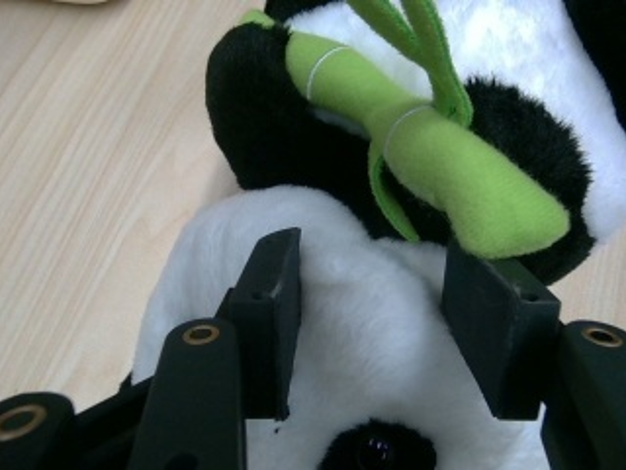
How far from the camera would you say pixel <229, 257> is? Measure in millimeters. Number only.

118

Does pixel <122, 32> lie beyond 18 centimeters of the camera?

yep

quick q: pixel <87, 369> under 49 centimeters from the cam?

yep

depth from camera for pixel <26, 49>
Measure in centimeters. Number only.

25.8

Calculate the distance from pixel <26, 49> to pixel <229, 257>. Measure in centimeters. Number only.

23.3

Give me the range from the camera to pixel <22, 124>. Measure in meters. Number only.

0.245

